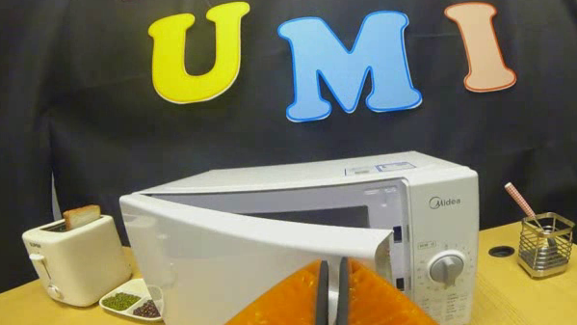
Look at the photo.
* **range delta pixel (404, 118) minus pixel (433, 164):** 35 cm
* **nearer to lens (pixel (574, 178) / pixel (95, 17)):** Pixel (574, 178)
* **pixel (232, 144) camera depth:** 78 cm
* **depth of pixel (98, 4):** 85 cm
* **depth at pixel (301, 122):** 75 cm
* **estimated 3D distance, pixel (574, 178) to pixel (301, 122):** 74 cm
